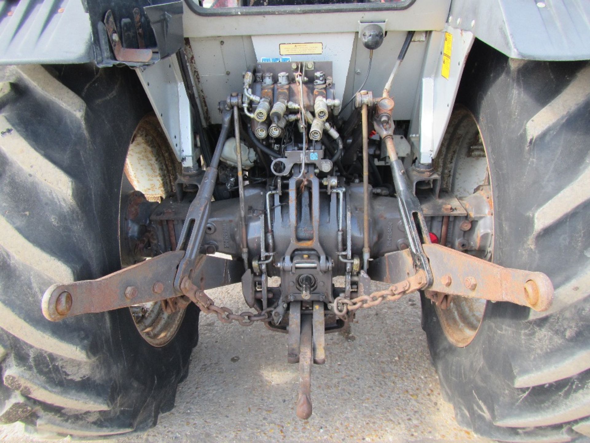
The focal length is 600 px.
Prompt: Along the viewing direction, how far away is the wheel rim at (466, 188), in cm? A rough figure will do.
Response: About 257 centimeters.

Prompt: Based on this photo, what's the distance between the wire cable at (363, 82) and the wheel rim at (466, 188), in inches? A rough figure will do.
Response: About 27 inches.

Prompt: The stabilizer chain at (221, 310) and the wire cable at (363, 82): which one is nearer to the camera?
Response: The stabilizer chain.

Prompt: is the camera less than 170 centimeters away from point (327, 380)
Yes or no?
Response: No.

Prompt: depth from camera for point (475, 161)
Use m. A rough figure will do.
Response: About 2.51 meters.

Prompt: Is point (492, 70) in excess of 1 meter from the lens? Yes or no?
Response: Yes.

